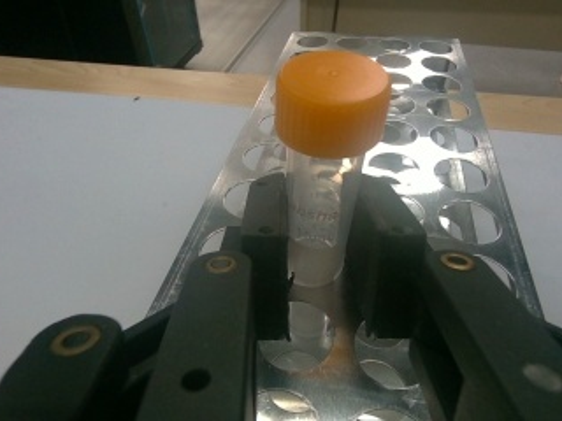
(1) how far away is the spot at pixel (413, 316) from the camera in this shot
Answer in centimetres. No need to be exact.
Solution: About 8 cm from the camera.
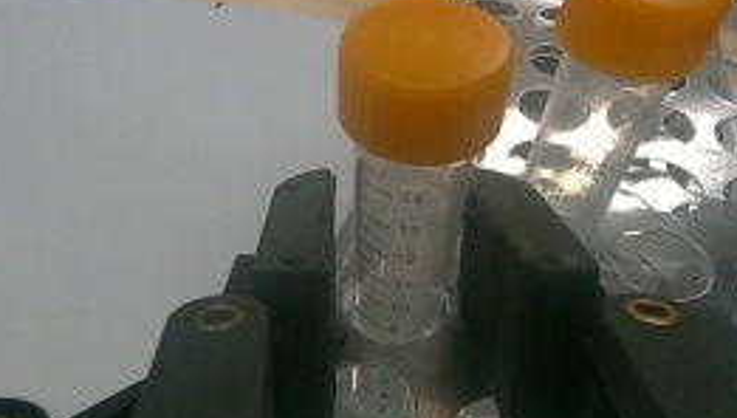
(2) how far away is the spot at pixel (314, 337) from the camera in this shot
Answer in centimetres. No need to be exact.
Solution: About 8 cm from the camera.
